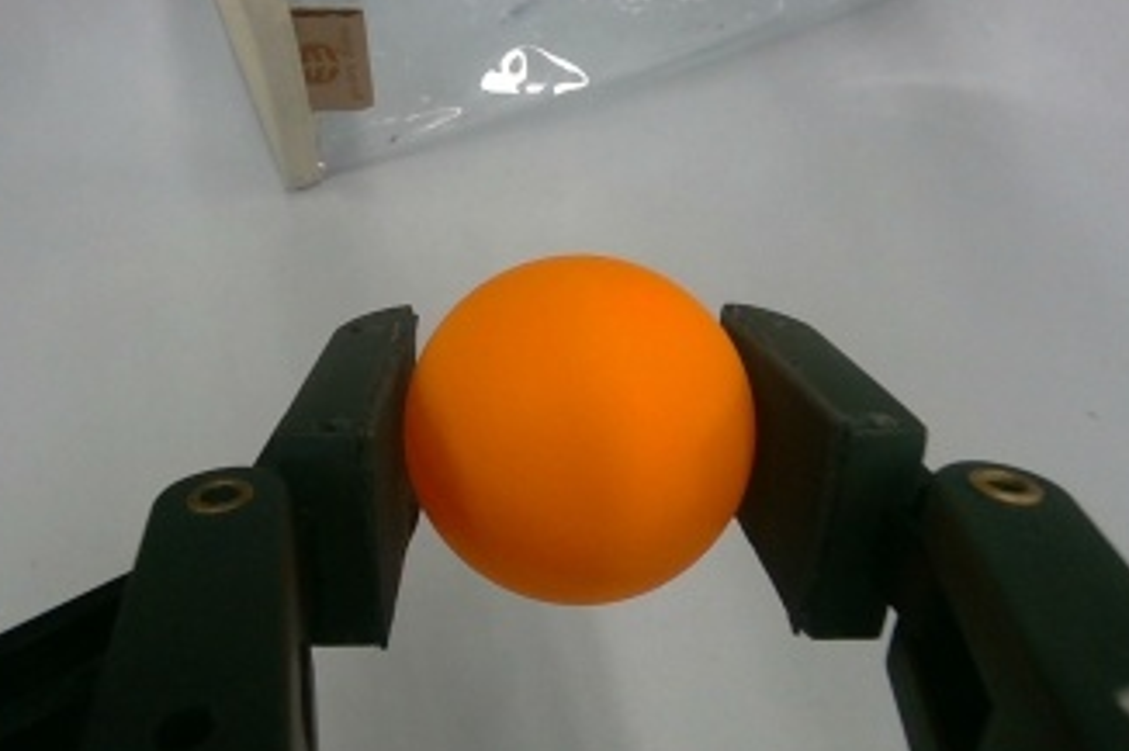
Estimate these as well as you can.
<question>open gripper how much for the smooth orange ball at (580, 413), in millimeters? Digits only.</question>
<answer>41</answer>
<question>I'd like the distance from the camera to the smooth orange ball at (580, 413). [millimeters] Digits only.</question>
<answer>82</answer>
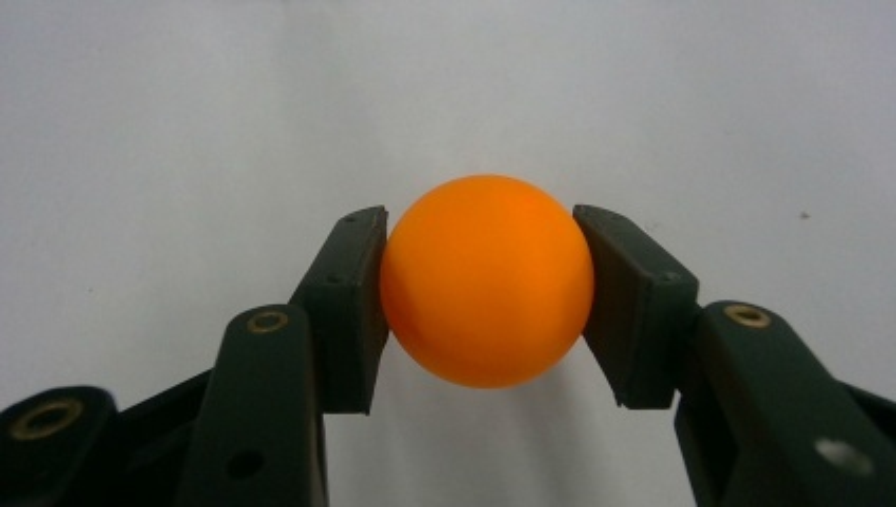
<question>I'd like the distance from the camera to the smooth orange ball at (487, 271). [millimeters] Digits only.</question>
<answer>83</answer>
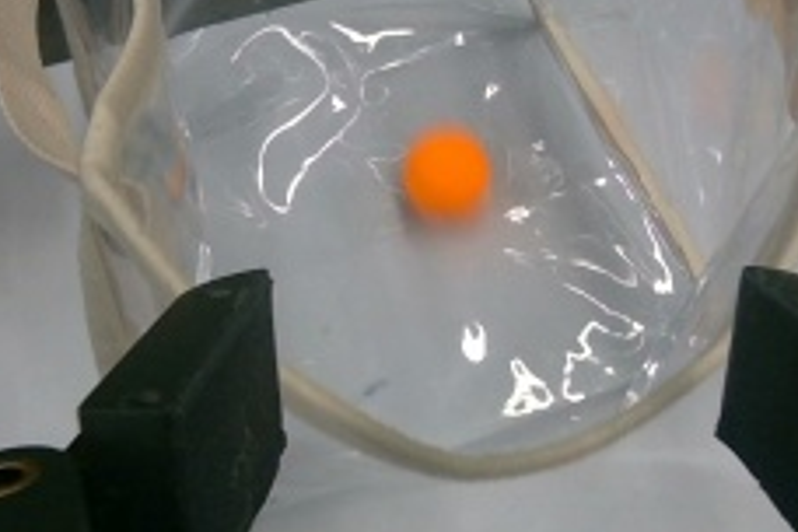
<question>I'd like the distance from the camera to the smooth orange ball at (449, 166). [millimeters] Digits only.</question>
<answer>351</answer>
